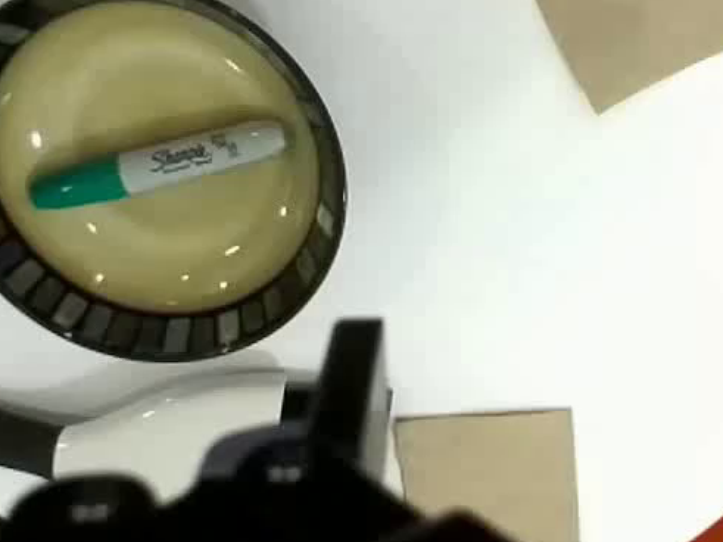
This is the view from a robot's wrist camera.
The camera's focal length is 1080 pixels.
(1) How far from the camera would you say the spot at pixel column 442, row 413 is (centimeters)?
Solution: Somewhere near 66.1cm.
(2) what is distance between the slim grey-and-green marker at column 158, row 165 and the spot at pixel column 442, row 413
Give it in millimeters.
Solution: ~229mm
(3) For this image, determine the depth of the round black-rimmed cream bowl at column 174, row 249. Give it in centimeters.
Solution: Its depth is about 60.6cm.
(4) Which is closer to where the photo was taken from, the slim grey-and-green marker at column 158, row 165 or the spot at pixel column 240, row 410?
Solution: That's the slim grey-and-green marker at column 158, row 165.
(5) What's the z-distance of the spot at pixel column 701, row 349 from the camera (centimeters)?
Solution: Depth: 62.5cm.
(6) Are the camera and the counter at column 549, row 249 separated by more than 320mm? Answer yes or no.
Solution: Yes.
